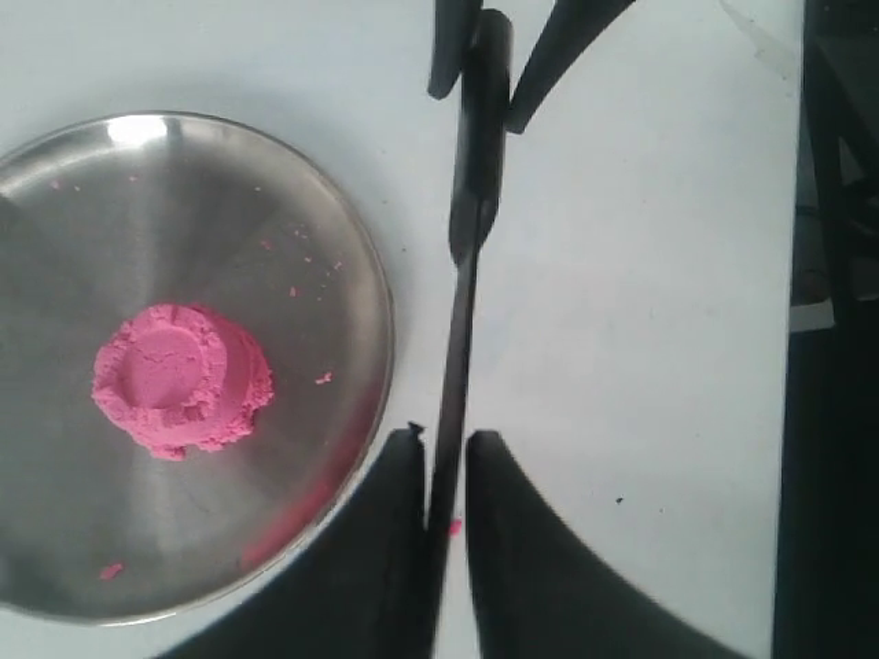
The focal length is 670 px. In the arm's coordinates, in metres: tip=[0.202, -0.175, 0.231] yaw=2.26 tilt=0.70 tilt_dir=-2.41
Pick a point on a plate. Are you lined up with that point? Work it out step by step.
Plate: at (81, 205)
Going straight down, the gripper lands at: (457, 519)
Offset right in the picture ≈ -0.210 m
Offset up in the picture ≈ 0.168 m
Picture right, in the arm's axes = (cos(yaw), sin(yaw)) = (cos(2.26), sin(2.26)) = (-0.636, 0.772)
Picture up, in the arm's axes = (-sin(yaw), cos(yaw)) = (-0.772, -0.636)
Move = offset right × picture right + offset up × picture up = -0.210 × (-0.636, 0.772) + 0.168 × (-0.772, -0.636) = (0.004, -0.269) m
Target = tip + move = (0.202, -0.175) + (0.004, -0.269) = (0.206, -0.444) m
Length of the move = √(0.004² + (-0.269)²) = 0.269 m
Lined up (within 0.02 m)? 0.269 ≥ 0.02, so no
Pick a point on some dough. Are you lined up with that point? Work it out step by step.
Dough: at (177, 376)
Going straight down, the gripper lands at: (457, 519)
Offset right in the picture ≈ -0.131 m
Offset up in the picture ≈ 0.063 m
Picture right, in the arm's axes = (cos(yaw), sin(yaw)) = (cos(2.26), sin(2.26)) = (-0.636, 0.772)
Picture up, in the arm's axes = (-sin(yaw), cos(yaw)) = (-0.772, -0.636)
Move = offset right × picture right + offset up × picture up = -0.131 × (-0.636, 0.772) + 0.063 × (-0.772, -0.636) = (0.035, -0.141) m
Target = tip + move = (0.202, -0.175) + (0.035, -0.141) = (0.237, -0.316) m
Length of the move = √(0.035² + (-0.141)²) = 0.145 m
Lined up (within 0.02 m)? 0.145 ≥ 0.02, so no
